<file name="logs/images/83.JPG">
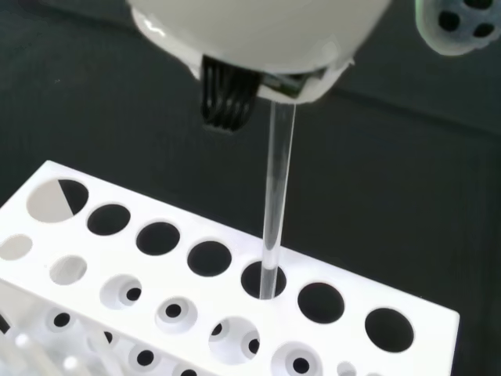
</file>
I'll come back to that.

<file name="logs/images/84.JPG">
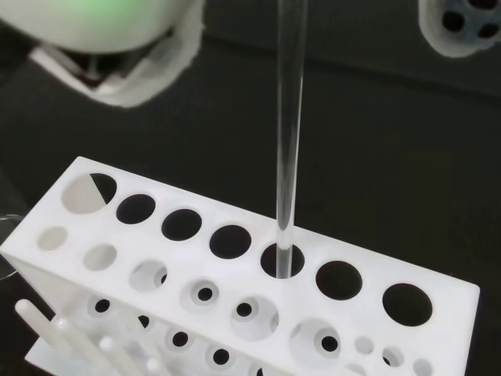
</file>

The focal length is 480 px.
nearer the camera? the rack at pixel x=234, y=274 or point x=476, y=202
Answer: rack at pixel x=234, y=274
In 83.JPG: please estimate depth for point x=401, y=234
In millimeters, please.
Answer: 357
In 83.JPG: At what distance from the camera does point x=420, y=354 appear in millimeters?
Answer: 207
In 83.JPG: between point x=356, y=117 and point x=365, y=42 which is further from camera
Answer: point x=365, y=42
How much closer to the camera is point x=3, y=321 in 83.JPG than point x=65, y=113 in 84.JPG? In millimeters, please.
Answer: 136
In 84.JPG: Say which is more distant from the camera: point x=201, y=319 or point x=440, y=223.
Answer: point x=440, y=223
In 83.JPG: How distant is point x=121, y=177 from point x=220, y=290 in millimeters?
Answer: 190
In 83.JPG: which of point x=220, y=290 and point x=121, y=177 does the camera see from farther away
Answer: point x=121, y=177
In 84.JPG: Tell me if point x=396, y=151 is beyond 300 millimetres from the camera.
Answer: yes
